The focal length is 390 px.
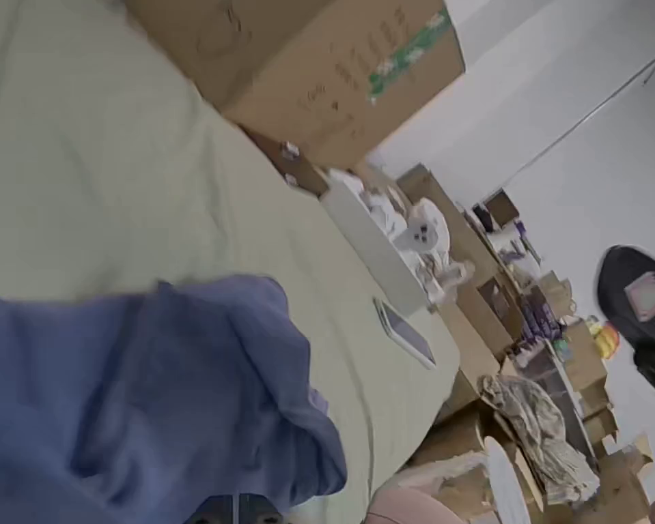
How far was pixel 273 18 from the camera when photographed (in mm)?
630

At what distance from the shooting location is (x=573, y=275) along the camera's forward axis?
2688 mm

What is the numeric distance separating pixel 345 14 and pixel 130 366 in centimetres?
68.7

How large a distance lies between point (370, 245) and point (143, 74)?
49.6 cm

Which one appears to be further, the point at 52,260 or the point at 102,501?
the point at 52,260

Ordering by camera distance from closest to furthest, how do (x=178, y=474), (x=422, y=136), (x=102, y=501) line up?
(x=102, y=501) < (x=178, y=474) < (x=422, y=136)

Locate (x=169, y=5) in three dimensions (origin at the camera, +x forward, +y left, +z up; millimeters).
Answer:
(742, 315, 620)

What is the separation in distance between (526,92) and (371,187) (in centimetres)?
224.4

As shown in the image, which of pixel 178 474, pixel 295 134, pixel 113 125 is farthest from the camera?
pixel 295 134

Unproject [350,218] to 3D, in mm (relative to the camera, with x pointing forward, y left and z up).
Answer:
(746, -45, 83)

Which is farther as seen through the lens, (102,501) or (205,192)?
(205,192)

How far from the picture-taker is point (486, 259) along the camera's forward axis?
1.612 m

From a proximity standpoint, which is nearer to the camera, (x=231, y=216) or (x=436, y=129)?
(x=231, y=216)

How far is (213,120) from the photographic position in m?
0.631

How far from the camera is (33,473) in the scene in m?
0.111

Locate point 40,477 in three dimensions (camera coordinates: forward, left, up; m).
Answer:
(0.112, 0.117, -0.088)

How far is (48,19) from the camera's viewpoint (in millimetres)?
443

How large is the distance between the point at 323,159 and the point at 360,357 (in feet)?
2.195

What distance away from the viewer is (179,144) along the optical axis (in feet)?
1.472

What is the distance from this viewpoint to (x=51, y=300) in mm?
175

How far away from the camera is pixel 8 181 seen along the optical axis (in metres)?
0.198

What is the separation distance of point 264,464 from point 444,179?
287.3cm

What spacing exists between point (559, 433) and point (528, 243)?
1.576 m
